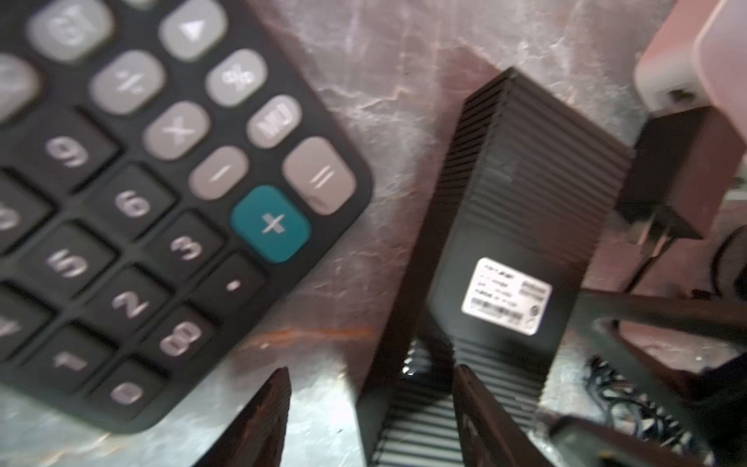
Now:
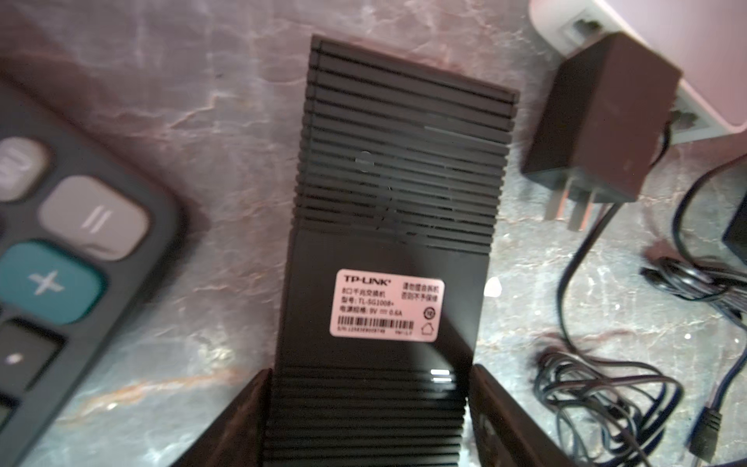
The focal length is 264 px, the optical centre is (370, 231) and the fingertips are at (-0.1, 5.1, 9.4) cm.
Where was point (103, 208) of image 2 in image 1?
[329, 168]
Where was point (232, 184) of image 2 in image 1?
[398, 167]
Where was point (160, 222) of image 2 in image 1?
[363, 189]
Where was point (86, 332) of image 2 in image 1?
[286, 273]
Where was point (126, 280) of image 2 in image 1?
[327, 233]
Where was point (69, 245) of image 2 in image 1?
[297, 195]
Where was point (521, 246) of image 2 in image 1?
[597, 262]
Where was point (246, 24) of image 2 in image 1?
[434, 35]
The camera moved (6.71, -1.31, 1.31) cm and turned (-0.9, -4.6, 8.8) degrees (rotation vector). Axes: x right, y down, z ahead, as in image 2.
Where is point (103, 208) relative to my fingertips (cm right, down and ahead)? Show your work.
Same point in image 1: (329, 168)
Lens distortion: small
With the camera's turn undone = (329, 168) rotated by (0.9, 4.6, -8.8) degrees = (341, 170)
Parallax in x = 341 − 103 = 238 px
Pixels from centre = 341 − 370 = -29 px
Depth = (focal length × move right − pixels from centre × move ahead) ÷ parallax = (264 × 6.71 − (-29) × 1.31) ÷ 238 = (1771.44 − (-37.99)) ÷ 238 = 1809.43 ÷ 238 = 7.6 cm
Right of the camera = (x − centre x) × depth ÷ focal length = (103 − 370) × 7.6 ÷ 264 = -7.7 cm
Down from the camera = (y − centre y) × depth ÷ focal length = (208 − 231) × 7.6 ÷ 264 = -0.7 cm
From the fingertips = (right, down, depth) − fingertips = (-7.7, -0.7, 7.6) − (-0.1, 5.1, 9.4) = (-7.6, -5.8, -1.8) cm
Would closing now pinch that exact spot? no
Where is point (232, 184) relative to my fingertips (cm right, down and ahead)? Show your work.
Same point in image 1: (398, 167)
Lens distortion: small
With the camera's turn undone = (398, 167) rotated by (0.9, 4.6, -8.8) degrees = (409, 157)
Parallax in x = 409 − 232 = 177 px
Pixels from centre = 409 − 370 = 39 px
Depth = (focal length × move right − pixels from centre × move ahead) ÷ parallax = (264 × 6.71 − 39 × 1.31) ÷ 177 = (1771.44 − 51.09) ÷ 177 = 1720.35 ÷ 177 = 9.7 cm
Right of the camera = (x − centre x) × depth ÷ focal length = (232 − 370) × 9.7 ÷ 264 = -5.1 cm
Down from the camera = (y − centre y) × depth ÷ focal length = (184 − 231) × 9.7 ÷ 264 = -1.7 cm
From the fingertips = (right, down, depth) − fingertips = (-5.1, -1.7, 9.7) − (-0.1, 5.1, 9.4) = (-5.0, -6.8, 0.3) cm
Would closing now pinch that exact spot? no
